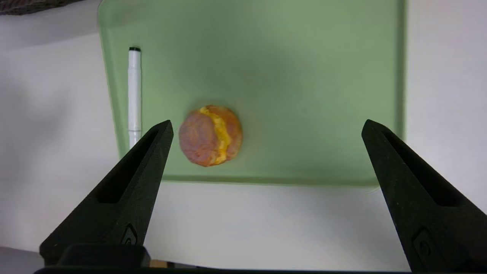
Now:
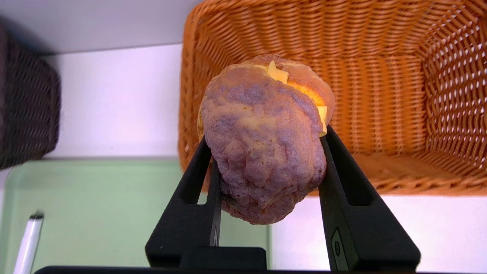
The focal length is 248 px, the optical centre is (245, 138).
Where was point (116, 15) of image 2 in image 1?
out of view
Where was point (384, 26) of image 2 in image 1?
out of view
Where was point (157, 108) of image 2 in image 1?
out of view
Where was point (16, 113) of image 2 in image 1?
out of view
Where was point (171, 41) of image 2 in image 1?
out of view
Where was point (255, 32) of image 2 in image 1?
out of view
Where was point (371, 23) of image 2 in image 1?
out of view
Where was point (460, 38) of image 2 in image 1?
out of view
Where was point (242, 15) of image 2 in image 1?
out of view
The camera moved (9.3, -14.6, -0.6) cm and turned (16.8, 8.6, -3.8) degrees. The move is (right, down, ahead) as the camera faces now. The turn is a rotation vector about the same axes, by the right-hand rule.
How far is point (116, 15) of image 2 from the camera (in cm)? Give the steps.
In image 1: out of view, so can't triangulate
Depth ≈ 29.0 cm
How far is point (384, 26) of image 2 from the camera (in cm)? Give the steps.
In image 1: out of view, so can't triangulate
Depth ≈ 26.3 cm
